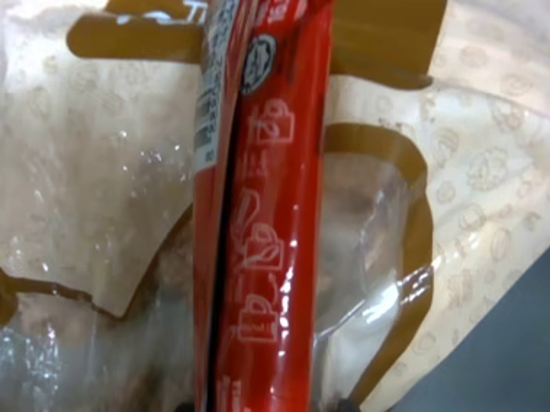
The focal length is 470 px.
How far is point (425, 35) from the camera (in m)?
0.118
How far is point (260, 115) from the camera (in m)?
0.071
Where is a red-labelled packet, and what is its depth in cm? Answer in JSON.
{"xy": [261, 382], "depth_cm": 6.6}
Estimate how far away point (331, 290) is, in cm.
10.3
